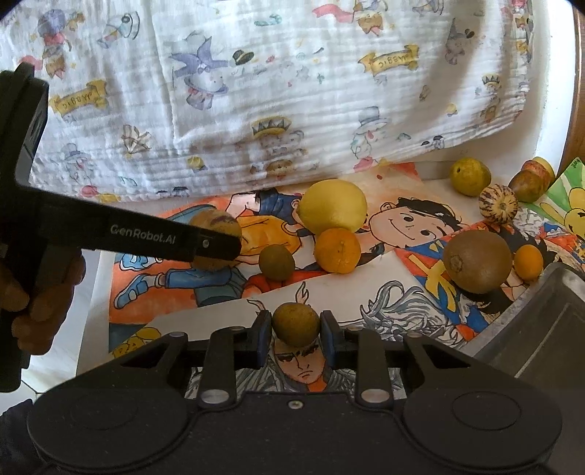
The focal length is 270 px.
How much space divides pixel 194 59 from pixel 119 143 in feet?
0.35

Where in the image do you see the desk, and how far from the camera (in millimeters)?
(99, 285), 216 millimeters

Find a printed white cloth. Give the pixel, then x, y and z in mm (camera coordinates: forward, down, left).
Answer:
(293,91), at (222, -148, 2)

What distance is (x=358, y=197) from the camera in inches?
9.09

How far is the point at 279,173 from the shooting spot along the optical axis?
0.903ft

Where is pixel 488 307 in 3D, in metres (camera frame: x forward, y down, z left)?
(0.183, 0.046, -0.160)

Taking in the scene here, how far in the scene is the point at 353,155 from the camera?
284 millimetres

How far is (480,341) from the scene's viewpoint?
0.15 m

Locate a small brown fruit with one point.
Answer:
(276, 262)

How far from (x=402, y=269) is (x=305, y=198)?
0.10 m

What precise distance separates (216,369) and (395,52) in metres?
0.30

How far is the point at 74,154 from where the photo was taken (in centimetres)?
20.1

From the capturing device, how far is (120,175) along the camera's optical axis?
0.23m

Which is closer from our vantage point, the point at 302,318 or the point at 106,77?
the point at 302,318

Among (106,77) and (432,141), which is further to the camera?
(432,141)

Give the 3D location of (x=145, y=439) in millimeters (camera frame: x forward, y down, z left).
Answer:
(38, 36, 29)

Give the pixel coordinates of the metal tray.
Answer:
[541, 321]

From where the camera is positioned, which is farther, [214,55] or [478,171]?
[478,171]

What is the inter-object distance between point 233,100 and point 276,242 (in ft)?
0.46

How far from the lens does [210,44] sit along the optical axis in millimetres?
178

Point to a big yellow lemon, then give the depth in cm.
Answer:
(331,211), 22.8 cm

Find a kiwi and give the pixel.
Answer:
[477, 261]

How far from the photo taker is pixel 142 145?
21.6 cm
